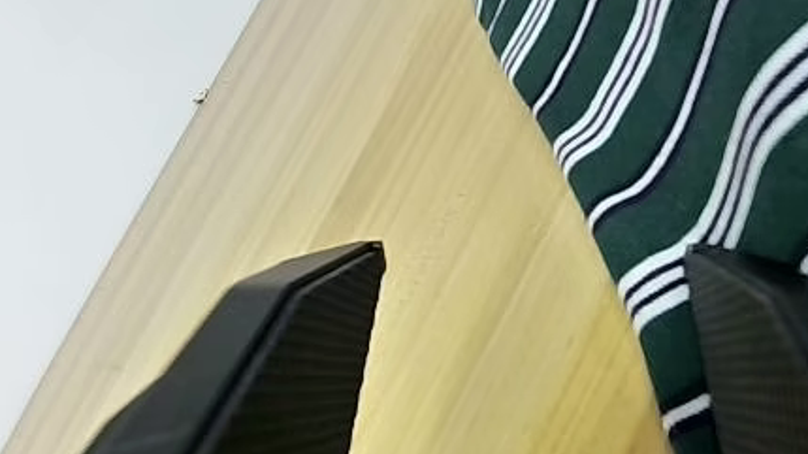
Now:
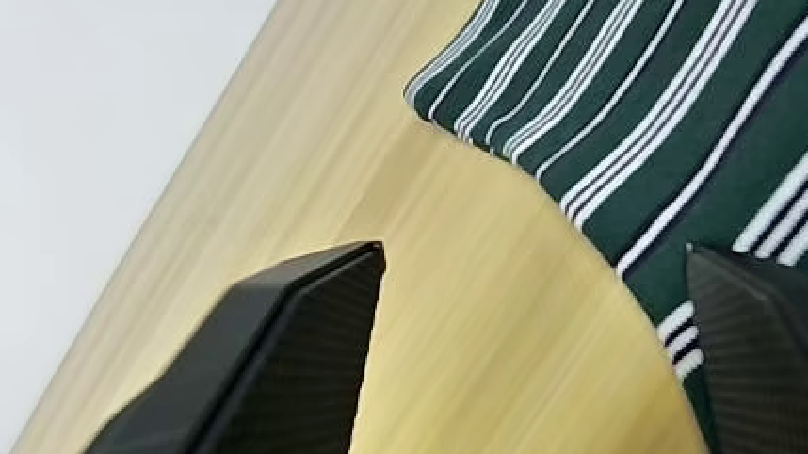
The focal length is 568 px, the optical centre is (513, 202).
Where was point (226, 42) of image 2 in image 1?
[134, 166]
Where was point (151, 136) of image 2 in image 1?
[55, 268]
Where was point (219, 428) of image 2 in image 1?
on the gripper
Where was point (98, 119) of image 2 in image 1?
out of view
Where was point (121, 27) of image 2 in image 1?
[20, 163]
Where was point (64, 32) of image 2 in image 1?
out of view
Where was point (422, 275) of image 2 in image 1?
hidden
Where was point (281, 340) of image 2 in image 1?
on the gripper
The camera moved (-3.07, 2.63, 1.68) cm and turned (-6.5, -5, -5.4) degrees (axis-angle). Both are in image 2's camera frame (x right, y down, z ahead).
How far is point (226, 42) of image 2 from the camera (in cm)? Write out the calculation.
In image 1: (134, 166)
Lens distortion: small
Corrected for the turn = (134, 166) rotated by (6.5, 5, 5.4) degrees = (204, 72)
Parallax in y = 72 - 42 = 30 px
Pixels from centre = 72 - 202 = -130 px
Depth = (focal length * move down - pixels from centre * move ahead) / parallax = (568 * 2.63 - (-130) * 1.68) / 30 = (1493.84 - (-218.4)) / 30 = 1712.24 / 30 = 57.1 cm
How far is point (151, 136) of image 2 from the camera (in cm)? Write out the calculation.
In image 1: (55, 268)
Lens distortion: small
Corrected for the turn = (55, 268) rotated by (6.5, 5, 5.4) degrees = (132, 163)
Parallax in y = 163 - 136 = 27 px
Pixels from centre = 163 - 202 = -39 px
Depth = (focal length * move down - pixels from centre * move ahead) / parallax = (568 * 2.63 - (-39) * 1.68) / 27 = (1493.84 - (-65.52)) / 27 = 1559.36 / 27 = 57.8 cm
